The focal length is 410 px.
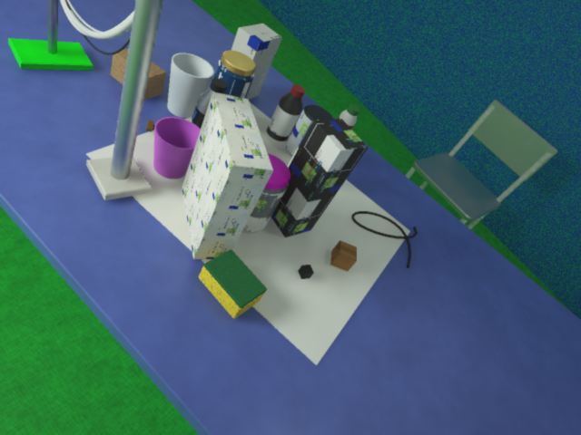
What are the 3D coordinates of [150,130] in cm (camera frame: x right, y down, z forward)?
(-27.3, -16.9, 80.3)

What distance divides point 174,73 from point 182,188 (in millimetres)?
241

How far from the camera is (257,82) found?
100.7cm

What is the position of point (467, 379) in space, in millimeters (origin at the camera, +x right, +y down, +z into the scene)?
(308, 283, 720)

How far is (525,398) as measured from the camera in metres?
0.75

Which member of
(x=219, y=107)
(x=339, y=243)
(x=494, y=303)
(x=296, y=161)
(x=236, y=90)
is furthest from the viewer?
(x=494, y=303)

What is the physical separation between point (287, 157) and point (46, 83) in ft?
1.62

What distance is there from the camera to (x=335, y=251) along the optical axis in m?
0.77

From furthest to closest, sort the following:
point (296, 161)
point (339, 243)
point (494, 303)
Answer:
1. point (494, 303)
2. point (339, 243)
3. point (296, 161)

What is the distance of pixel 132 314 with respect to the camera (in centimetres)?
55.6

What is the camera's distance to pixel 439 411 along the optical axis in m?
0.65

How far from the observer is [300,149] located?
2.260 feet

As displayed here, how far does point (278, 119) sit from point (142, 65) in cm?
42.7

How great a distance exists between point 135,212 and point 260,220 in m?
0.20

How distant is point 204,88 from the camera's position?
84.0 centimetres

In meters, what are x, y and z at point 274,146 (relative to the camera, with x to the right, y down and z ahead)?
(-0.036, -0.163, 0.946)

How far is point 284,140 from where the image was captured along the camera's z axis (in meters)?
0.97

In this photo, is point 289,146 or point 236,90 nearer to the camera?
point 236,90

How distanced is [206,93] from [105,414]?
1079mm

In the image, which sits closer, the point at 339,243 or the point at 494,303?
the point at 339,243

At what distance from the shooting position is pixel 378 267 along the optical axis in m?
0.81

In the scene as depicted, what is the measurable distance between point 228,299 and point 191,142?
0.31 m
